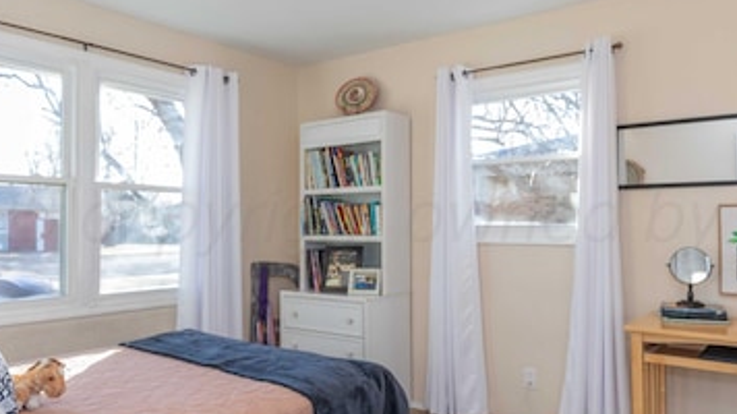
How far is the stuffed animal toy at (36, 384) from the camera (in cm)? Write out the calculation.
Edge pixels: (13, 389), (65, 370)
Real span ~ 18.2 cm
Span in pixels = sqrt((65 - 13)**2 + (389 - 370)**2) = 55 px
Focal length ~ 640 px
Distance = focal length * real span / span in pixels = 640 * 18.2 / 55 = 211.8 cm
